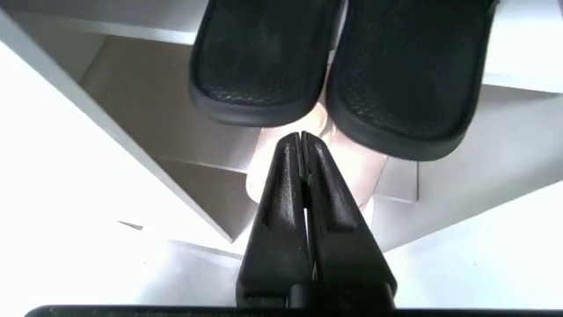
For this image, is point (227,296) less than 50 cm away from the camera? Yes or no?
Answer:
no
